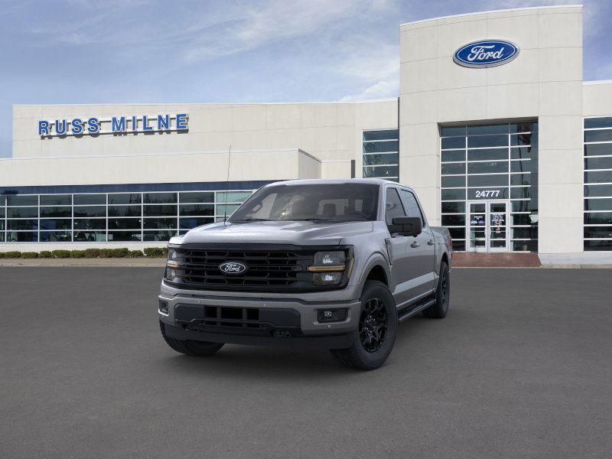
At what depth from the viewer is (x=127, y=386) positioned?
5.70 meters

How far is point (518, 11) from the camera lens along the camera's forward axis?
98.2 feet

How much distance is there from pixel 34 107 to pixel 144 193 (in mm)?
13485

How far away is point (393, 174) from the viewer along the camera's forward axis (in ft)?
113

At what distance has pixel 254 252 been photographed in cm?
584

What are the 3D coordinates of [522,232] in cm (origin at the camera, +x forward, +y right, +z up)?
(3081, 1108, -18)

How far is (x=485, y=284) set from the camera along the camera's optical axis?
15.7 m

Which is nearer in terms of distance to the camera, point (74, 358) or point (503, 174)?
point (74, 358)

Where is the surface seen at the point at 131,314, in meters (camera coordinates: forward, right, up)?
(10.48, -3.03, -1.49)

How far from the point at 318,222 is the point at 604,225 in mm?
27353

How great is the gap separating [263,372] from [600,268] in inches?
768

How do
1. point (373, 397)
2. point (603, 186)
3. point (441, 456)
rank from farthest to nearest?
1. point (603, 186)
2. point (373, 397)
3. point (441, 456)

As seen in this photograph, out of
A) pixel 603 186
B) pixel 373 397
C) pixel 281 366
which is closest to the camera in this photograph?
pixel 373 397

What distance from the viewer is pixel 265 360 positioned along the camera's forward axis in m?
6.75

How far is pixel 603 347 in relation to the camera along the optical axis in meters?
7.43

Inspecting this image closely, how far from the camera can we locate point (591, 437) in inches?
167

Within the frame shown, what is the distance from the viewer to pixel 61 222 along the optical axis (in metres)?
36.2

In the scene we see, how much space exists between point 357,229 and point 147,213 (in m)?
30.3

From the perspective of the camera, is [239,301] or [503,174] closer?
[239,301]

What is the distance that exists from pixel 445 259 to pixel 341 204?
11.3 ft

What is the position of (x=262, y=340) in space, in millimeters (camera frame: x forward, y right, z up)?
(5730, -412, -1054)

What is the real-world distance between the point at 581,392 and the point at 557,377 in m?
0.56

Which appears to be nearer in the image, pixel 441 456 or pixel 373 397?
pixel 441 456
